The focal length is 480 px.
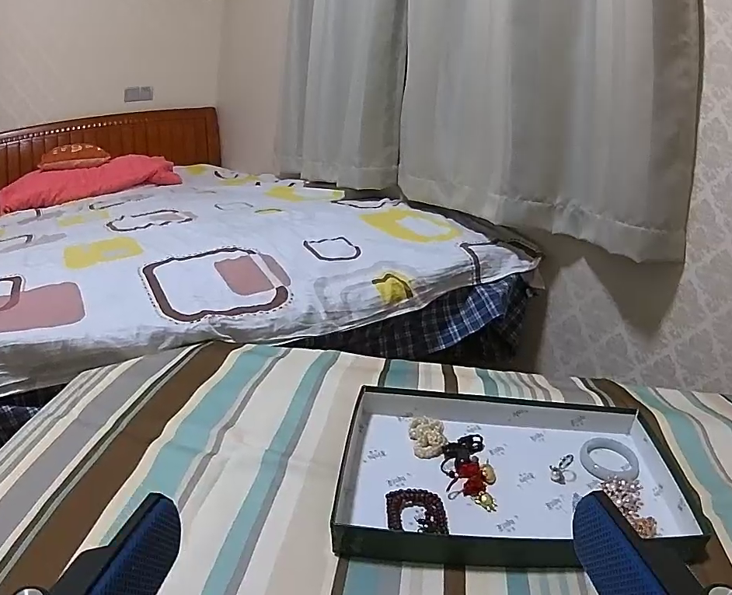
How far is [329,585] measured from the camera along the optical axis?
0.299 meters

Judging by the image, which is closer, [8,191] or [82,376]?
[82,376]

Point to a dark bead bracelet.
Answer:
(415, 512)

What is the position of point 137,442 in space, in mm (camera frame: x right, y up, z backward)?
(-238, -143, -440)

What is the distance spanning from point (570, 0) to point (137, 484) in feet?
4.050

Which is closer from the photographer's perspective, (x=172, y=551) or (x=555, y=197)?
(x=172, y=551)

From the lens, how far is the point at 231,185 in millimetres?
1876

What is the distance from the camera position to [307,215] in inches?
49.87

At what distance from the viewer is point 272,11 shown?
2073 mm

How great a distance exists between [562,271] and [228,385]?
0.900 m

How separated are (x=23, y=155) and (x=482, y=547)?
2.683m

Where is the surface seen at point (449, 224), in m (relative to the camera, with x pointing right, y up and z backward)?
(0.220, 0.197, -1.255)

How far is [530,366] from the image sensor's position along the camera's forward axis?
4.192ft

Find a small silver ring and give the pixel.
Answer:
(562, 469)

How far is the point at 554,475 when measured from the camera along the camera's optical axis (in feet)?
1.373

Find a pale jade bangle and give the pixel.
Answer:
(609, 460)

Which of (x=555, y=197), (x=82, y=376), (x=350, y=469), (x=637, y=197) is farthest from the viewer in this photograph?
(x=555, y=197)

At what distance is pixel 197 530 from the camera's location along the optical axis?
33.8cm

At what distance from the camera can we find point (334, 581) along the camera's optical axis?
0.997 ft

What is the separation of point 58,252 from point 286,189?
950 mm

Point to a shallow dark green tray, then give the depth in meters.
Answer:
(456,555), 0.315 meters
